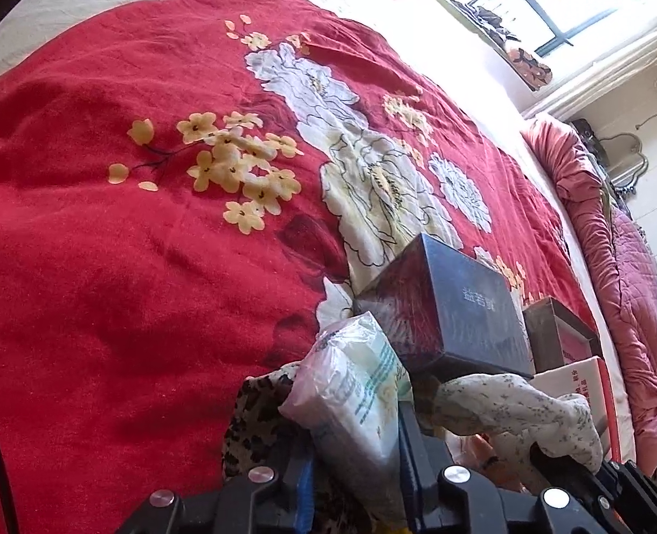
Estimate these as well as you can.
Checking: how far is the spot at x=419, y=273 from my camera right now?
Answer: Approximately 15.8 cm.
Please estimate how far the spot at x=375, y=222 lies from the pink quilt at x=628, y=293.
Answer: approx 89.9 cm
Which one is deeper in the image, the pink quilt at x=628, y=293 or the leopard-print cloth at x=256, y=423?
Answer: The pink quilt is further.
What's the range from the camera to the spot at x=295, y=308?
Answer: 16.9 cm.
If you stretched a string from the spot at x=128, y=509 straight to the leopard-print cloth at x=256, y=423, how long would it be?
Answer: That's roughly 6.7 cm.
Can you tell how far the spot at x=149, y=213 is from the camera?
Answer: About 14.6 cm.
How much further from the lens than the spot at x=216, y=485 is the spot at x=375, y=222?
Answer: It's 13.2 cm farther away.
